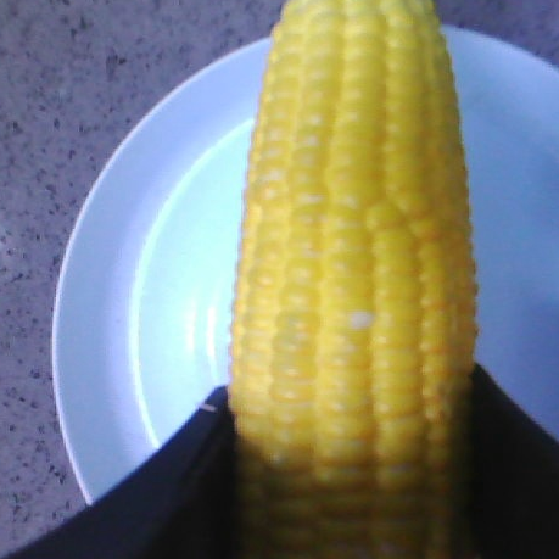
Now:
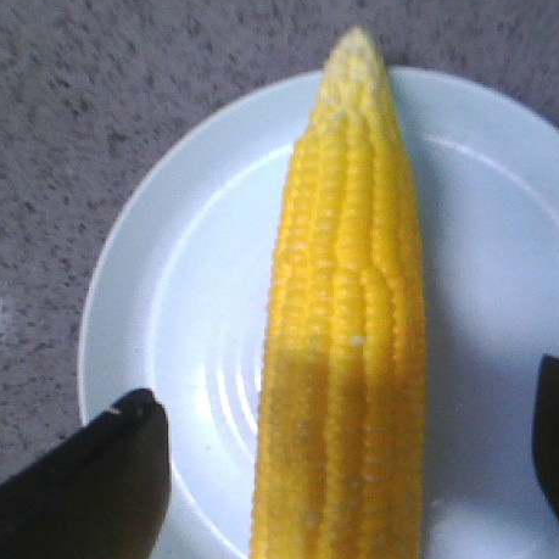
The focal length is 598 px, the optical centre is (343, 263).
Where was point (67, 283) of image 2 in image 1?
[52, 211]
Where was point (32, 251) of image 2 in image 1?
[16, 174]
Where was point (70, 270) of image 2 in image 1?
[55, 198]
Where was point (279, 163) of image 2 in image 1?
hidden
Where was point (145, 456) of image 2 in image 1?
on the gripper
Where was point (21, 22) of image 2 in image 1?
out of view
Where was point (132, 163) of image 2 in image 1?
[130, 88]
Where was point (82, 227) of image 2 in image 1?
[71, 152]
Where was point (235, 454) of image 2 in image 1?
hidden
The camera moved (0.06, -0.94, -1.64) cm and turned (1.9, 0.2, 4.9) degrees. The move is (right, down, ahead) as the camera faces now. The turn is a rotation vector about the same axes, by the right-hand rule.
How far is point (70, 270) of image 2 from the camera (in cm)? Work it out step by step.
Match in image 1: (55, 198)
Lens distortion: small
With the camera's turn undone = (55, 198) rotated by (-1.9, -0.2, -4.9) degrees = (49, 243)
Disparity in y = 243 - 270 = -27 px
Pixels from centre = 243 - 263 = -20 px
Depth = (focal length × move down - pixels from centre × move ahead) / disparity = (598 × (-0.94) - (-20) × (-1.64)) / (-27) = (-562.12 - 32.8) / (-27) = -594.92 / (-27) = 22.0 cm
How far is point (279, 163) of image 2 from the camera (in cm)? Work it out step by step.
Match in image 1: hidden, so can't triangulate
Estimated depth ≈ 20.7 cm
